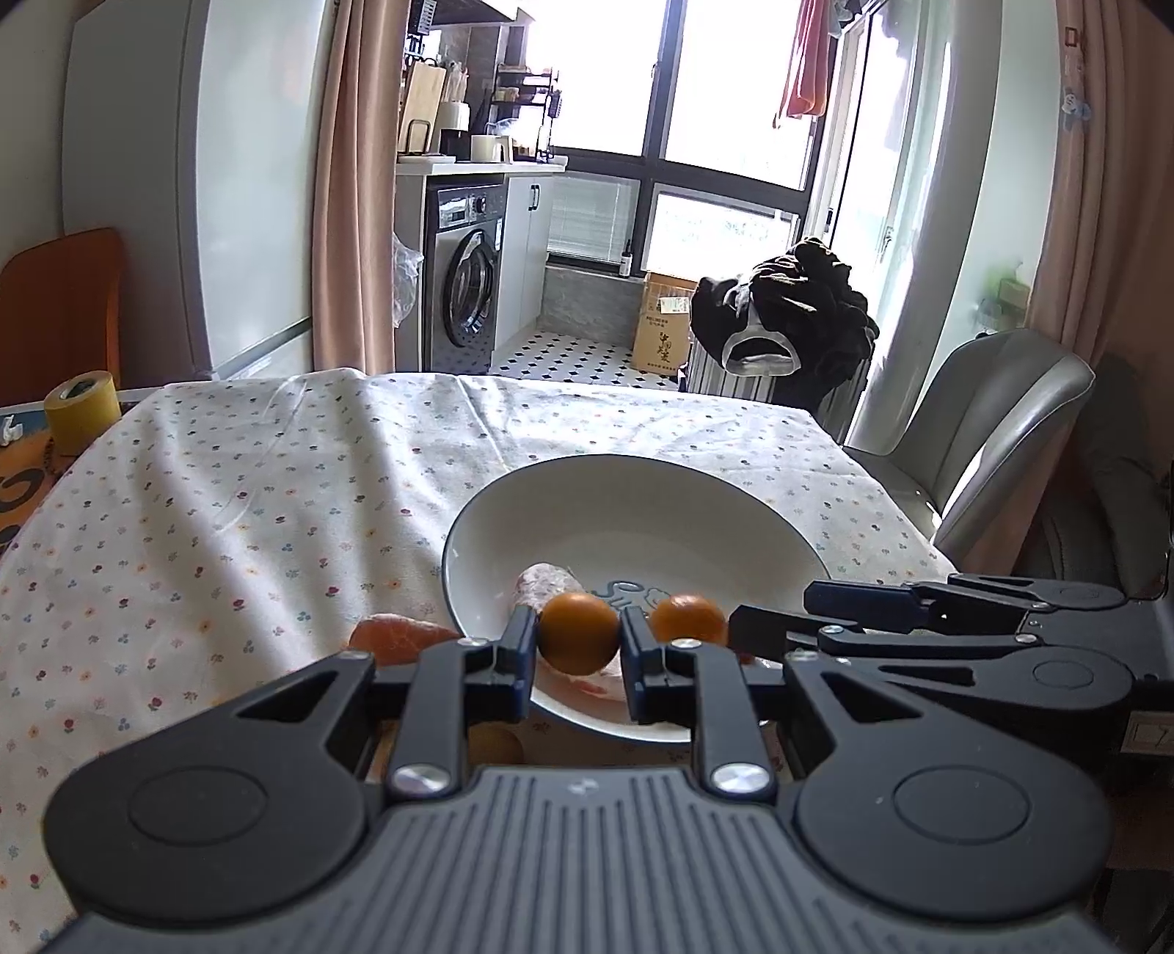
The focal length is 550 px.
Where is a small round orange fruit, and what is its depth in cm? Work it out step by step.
Pixel: (577, 624)
Edge pixels: (578, 592), (578, 675)
Size in the image = 675 - 592 = 83 px
Physical size: about 2.2 cm
Distance from the camera = focal length * physical size / size in the image = 550 * 2.2 / 83 = 14.6 cm
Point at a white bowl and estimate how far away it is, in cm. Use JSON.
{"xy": [642, 531], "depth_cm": 33.6}
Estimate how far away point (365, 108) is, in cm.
90.4
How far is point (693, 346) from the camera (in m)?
1.316
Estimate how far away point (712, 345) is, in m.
1.208
